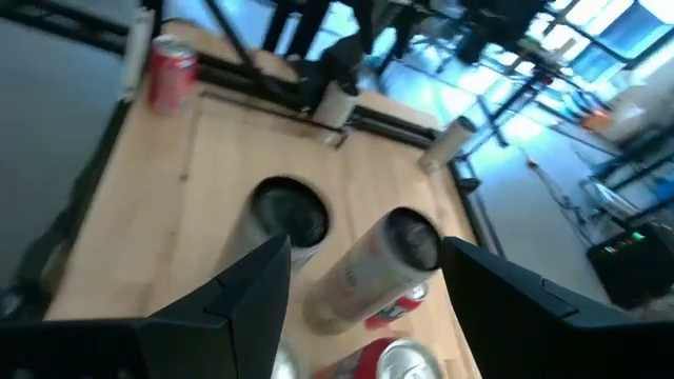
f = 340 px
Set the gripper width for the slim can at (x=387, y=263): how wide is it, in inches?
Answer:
2.0
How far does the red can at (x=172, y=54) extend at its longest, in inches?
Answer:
5.0
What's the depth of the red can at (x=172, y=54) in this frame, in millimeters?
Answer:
514
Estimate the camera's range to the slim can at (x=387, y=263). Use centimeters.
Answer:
23.9
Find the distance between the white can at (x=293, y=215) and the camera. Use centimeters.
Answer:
21.2
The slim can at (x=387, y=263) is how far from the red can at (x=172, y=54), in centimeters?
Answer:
47.5
